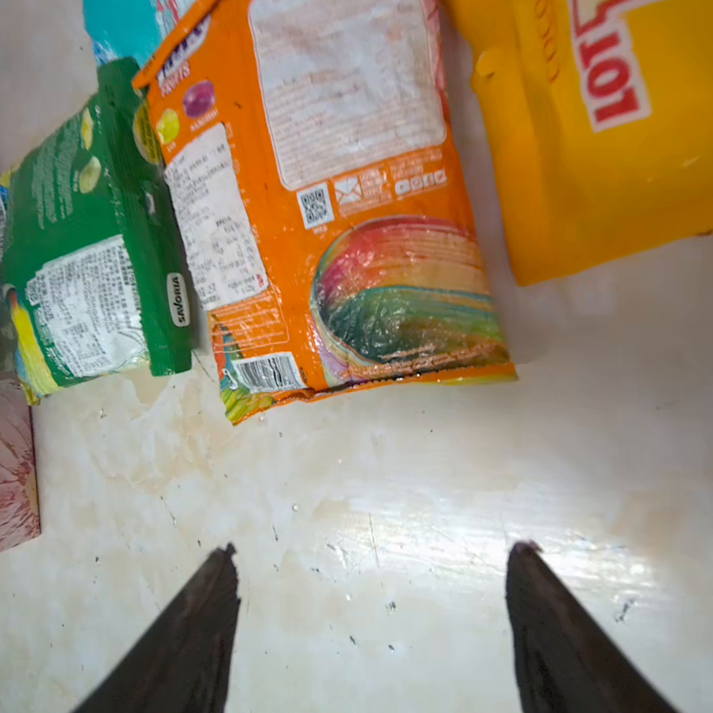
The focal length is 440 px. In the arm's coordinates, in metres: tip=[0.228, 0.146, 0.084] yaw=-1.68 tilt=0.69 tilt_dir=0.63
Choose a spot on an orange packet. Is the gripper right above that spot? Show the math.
Orange packet: at (336, 183)
Going straight down, the gripper lands at: (464, 472)
Gap right in the picture ≈ -0.030 m
Gap up in the picture ≈ 0.092 m
Picture right, in the arm's axes = (cos(yaw), sin(yaw)) = (cos(-1.68), sin(-1.68)) = (-0.109, -0.994)
Picture up, in the arm's axes = (-sin(yaw), cos(yaw)) = (0.994, -0.109)
Move = gap right × picture right + gap up × picture up = -0.030 × (-0.109, -0.994) + 0.092 × (0.994, -0.109) = (0.095, 0.020) m
New position = tip + move = (0.228, 0.146) + (0.095, 0.020) = (0.323, 0.166) m
Distance to move = √(0.095² + 0.020²) = 0.097 m
Lined up (within 0.02 m)? 0.097 ≥ 0.02, so no
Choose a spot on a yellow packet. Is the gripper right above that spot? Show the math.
Yellow packet: at (677, 116)
Going straight down, the gripper lands at: (464, 472)
Gap right in the picture ≈ 0.059 m
Gap up in the picture ≈ 0.087 m
Picture right, in the arm's axes = (cos(yaw), sin(yaw)) = (cos(-1.68), sin(-1.68)) = (-0.109, -0.994)
Picture up, in the arm's axes = (-sin(yaw), cos(yaw)) = (0.994, -0.109)
Move = gap right × picture right + gap up × picture up = 0.059 × (-0.109, -0.994) + 0.087 × (0.994, -0.109) = (0.080, -0.068) m
New position = tip + move = (0.228, 0.146) + (0.080, -0.068) = (0.308, 0.078) m
Distance to move = √(0.080² + (-0.068)²) = 0.105 m
Lined up (within 0.02 m)? 0.105 ≥ 0.02, so no
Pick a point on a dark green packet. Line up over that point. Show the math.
Dark green packet: at (84, 252)
Going straight down, the gripper lands at: (464, 472)
Gap right in the picture ≈ -0.169 m
Gap up in the picture ≈ 0.082 m
Picture right, in the arm's axes = (cos(yaw), sin(yaw)) = (cos(-1.68), sin(-1.68)) = (-0.109, -0.994)
Picture up, in the arm's axes = (-sin(yaw), cos(yaw)) = (0.994, -0.109)
Move = gap right × picture right + gap up × picture up = -0.169 × (-0.109, -0.994) + 0.082 × (0.994, -0.109) = (0.100, 0.159) m
New position = tip + move = (0.228, 0.146) + (0.100, 0.159) = (0.328, 0.305) m
Distance to move = √(0.100² + 0.159²) = 0.188 m
Already lined up (within 0.02 m)? 0.188 ≥ 0.02, so no
